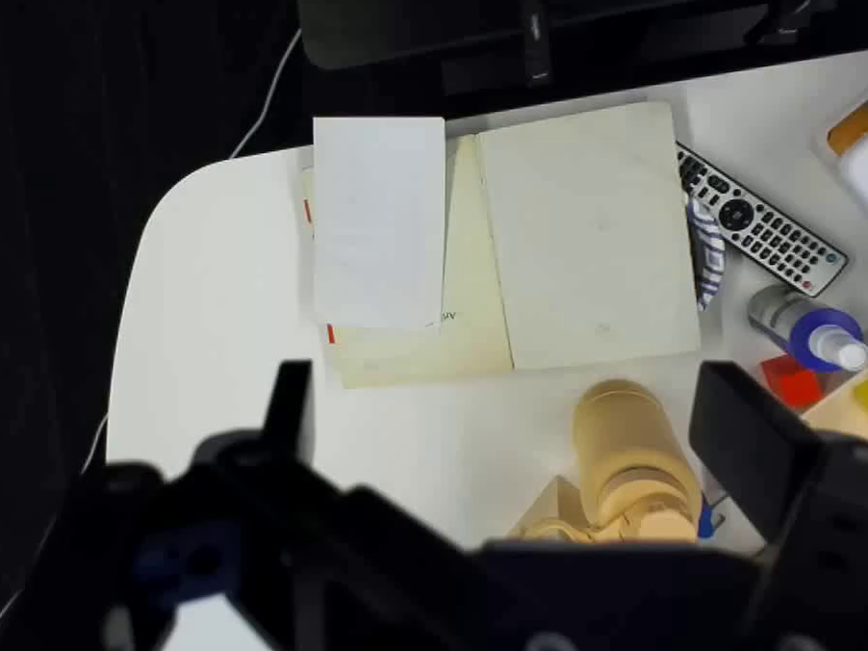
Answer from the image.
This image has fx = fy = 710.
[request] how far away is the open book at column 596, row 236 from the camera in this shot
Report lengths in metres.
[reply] 0.674 m
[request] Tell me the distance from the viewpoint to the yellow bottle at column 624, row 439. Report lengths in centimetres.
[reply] 58.0 cm
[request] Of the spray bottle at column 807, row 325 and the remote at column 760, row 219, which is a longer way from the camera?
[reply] the remote
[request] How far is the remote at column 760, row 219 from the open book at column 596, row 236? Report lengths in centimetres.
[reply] 14.8 cm
